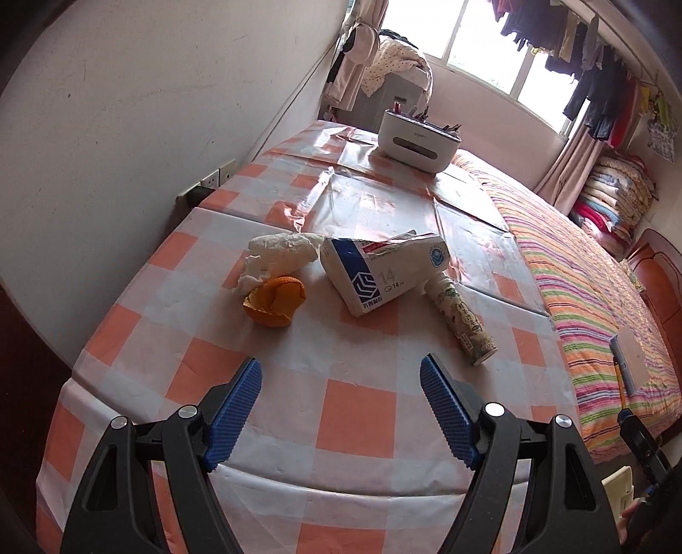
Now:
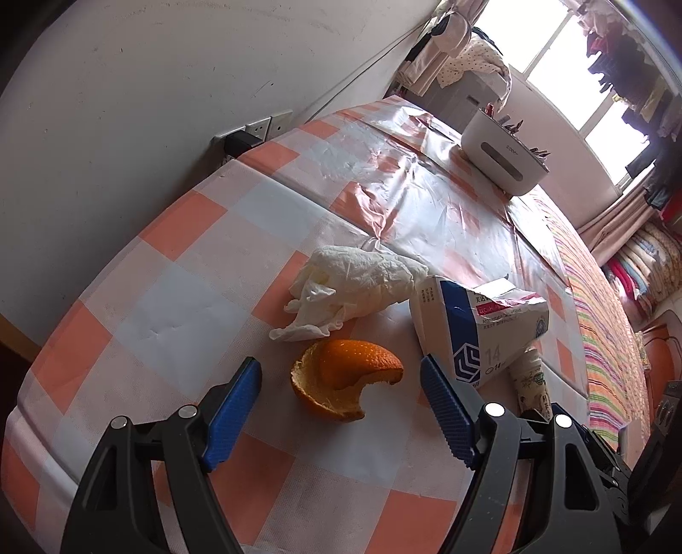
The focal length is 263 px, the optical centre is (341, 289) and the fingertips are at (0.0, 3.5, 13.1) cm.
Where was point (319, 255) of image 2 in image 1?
[249, 242]
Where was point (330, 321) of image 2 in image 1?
[263, 274]
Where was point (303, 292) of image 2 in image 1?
[245, 264]
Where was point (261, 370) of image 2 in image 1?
[231, 312]
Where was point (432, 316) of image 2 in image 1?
[333, 263]
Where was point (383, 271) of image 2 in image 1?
[288, 241]
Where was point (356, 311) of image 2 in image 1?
[278, 268]
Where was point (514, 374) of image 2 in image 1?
[431, 296]
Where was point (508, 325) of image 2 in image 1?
[395, 255]
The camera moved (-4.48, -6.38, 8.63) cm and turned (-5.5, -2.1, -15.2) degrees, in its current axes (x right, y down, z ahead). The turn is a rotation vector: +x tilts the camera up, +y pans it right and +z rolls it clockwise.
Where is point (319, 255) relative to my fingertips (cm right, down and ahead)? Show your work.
Same point in image 1: (249, 242)
Lens distortion: too large to triangulate
Depth by eye ≈ 12.9 cm
Right of the camera = (x − centre x) × depth / focal length = (319 − 341) × 12.9 / 263 = -1.1 cm
Down from the camera = (y − centre y) × depth / focal length = (255 − 289) × 12.9 / 263 = -1.7 cm
Offset = (right, down, depth) − fingertips = (-1.1, -1.7, 12.9) − (0.0, 3.5, 13.1) = (-1.1, -5.2, -0.2) cm
Between the fingers? no
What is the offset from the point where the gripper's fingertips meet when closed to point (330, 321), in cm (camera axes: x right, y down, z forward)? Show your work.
Same point in image 1: (263, 274)
Lens distortion: small
Corrected for the turn = (263, 274) rotated by (5.5, 2.1, 15.2) degrees = (282, 230)
Disparity in y = 230 − 321 = -91 px
Pixels from centre = 230 − 289 = -59 px
Depth = (focal length × move down − pixels from centre × move ahead) / disparity = (263 × (-6.38) − (-59) × 8.63) / (-91) = (-1677.94 − (-509.17)) / (-91) = -1168.77 / (-91) = 12.8 cm
Right of the camera = (x − centre x) × depth / focal length = (330 − 341) × 12.8 / 263 = -0.5 cm
Down from the camera = (y − centre y) × depth / focal length = (321 − 289) × 12.8 / 263 = 1.6 cm
Offset = (right, down, depth) − fingertips = (-0.5, 1.6, 12.8) − (0.0, 3.5, 13.1) = (-0.5, -1.9, -0.3) cm
Between the fingers? no
